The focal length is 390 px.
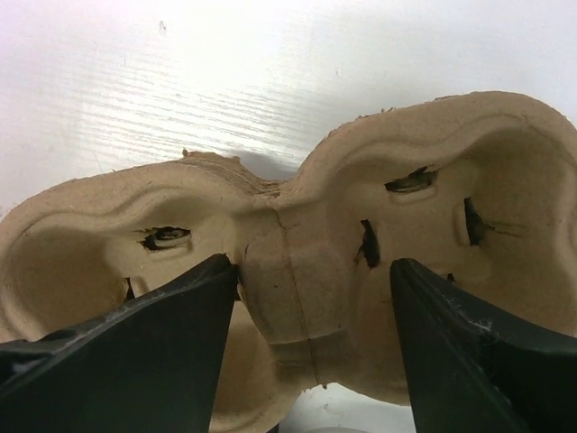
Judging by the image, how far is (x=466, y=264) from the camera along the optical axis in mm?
158

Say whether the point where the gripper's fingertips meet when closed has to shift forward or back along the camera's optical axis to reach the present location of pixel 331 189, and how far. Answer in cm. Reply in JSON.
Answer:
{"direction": "back", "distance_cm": 2.6}

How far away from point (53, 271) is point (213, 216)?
6.8 centimetres

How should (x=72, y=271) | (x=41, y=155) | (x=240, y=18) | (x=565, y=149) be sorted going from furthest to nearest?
(x=41, y=155) > (x=240, y=18) > (x=72, y=271) > (x=565, y=149)

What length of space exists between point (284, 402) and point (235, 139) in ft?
0.426

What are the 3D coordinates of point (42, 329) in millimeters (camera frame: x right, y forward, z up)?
(-90, 150, -41)

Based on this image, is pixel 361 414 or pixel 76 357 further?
pixel 361 414

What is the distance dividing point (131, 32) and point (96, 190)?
0.113 metres

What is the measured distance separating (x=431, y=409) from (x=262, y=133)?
0.152 metres

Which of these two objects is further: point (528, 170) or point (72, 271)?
point (72, 271)

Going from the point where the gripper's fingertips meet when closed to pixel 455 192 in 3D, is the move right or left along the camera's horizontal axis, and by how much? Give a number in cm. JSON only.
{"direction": "right", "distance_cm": 5.9}

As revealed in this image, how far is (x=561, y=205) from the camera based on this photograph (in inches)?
4.74

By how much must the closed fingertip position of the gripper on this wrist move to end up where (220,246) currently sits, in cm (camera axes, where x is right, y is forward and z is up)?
(-3.6, 1.0, 0.6)

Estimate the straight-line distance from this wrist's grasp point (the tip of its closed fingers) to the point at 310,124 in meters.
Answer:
0.086

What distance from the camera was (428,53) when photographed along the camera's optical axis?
0.631 ft

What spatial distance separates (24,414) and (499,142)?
137mm

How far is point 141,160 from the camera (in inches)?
8.43

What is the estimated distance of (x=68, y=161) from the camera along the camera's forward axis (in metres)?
0.218

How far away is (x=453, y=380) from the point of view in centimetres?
8.0

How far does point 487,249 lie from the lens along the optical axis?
152 mm

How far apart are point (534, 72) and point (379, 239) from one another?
0.414 ft

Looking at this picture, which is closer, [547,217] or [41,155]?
[547,217]

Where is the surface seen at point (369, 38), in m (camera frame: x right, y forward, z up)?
(0.041, 0.194, 0.090)

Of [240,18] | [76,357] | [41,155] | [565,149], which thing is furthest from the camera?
[41,155]

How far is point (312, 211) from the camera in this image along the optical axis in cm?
12.1

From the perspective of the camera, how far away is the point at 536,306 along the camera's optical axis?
0.440 feet

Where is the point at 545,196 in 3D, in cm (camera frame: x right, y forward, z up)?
(8.7, 12.4, 0.7)
